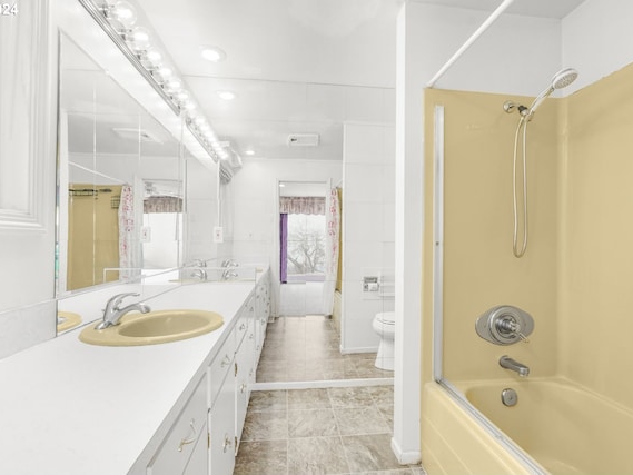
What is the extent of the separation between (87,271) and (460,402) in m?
1.67

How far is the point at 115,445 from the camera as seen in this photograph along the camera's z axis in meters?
0.53

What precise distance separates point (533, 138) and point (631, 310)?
3.08 feet

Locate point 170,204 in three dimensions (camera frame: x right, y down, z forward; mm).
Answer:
(-988, -226, 2131)

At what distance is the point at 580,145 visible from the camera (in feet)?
5.12

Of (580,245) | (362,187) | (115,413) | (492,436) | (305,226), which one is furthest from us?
(305,226)

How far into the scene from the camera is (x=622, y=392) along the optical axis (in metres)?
1.37

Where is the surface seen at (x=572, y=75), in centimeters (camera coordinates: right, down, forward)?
(122, -77, 145)

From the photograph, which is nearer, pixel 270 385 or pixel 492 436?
pixel 492 436

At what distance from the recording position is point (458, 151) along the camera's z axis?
1596mm

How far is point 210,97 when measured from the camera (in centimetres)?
238

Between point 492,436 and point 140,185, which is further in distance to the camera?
point 140,185

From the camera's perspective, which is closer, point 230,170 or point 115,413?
point 115,413

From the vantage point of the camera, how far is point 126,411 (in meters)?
0.64

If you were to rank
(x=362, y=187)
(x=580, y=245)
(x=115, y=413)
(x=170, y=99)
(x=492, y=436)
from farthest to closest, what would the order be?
1. (x=362, y=187)
2. (x=170, y=99)
3. (x=580, y=245)
4. (x=492, y=436)
5. (x=115, y=413)

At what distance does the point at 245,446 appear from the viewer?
1744 millimetres

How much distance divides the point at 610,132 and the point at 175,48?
247 centimetres

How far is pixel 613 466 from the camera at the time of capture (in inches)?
51.1

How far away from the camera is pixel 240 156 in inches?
104

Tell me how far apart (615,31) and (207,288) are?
2.70 metres

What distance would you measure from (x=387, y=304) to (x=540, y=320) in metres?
0.98

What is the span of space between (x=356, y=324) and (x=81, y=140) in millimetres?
2099

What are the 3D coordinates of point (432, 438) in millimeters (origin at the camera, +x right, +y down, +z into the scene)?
(565, 982, 1494)
